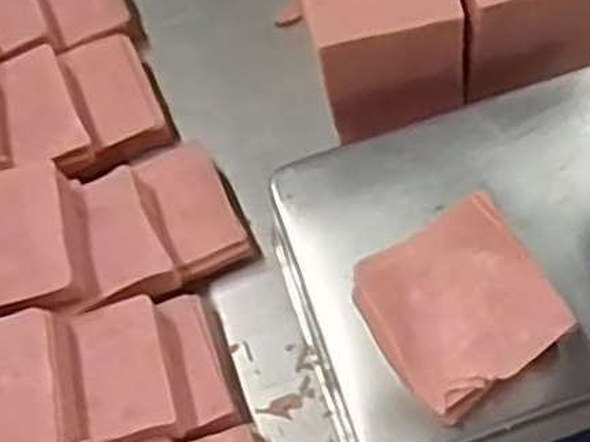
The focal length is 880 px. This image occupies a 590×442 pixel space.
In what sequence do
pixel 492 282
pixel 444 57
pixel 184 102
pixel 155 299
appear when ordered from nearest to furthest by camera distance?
pixel 492 282
pixel 444 57
pixel 155 299
pixel 184 102

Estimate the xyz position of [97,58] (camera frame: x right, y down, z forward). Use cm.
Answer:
(-14.5, -12.0, 69.4)

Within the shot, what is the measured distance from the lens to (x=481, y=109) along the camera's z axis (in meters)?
0.53

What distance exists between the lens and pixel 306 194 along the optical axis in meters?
0.51

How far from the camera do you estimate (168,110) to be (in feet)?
2.31

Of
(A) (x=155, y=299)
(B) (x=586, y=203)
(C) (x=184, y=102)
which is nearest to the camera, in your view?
(B) (x=586, y=203)

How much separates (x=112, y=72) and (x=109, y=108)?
0.094ft

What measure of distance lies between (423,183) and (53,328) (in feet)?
0.78

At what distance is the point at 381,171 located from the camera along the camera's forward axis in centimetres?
51.6

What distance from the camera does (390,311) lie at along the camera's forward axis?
43.2 centimetres

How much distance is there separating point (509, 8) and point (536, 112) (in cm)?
6.3

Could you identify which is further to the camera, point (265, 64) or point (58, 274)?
point (265, 64)

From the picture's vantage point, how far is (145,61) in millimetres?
727

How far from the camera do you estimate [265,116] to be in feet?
2.28

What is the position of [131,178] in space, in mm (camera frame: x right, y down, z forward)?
(-108, -28, 616)

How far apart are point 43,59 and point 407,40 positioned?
282 millimetres

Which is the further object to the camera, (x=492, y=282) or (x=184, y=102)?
(x=184, y=102)

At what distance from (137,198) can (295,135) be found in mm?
138

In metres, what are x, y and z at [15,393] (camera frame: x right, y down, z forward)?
(-0.161, 0.101, 0.535)

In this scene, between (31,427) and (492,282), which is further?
(31,427)

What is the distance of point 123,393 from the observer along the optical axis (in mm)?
547

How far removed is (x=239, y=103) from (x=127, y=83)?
0.08 meters

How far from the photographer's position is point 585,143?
503mm
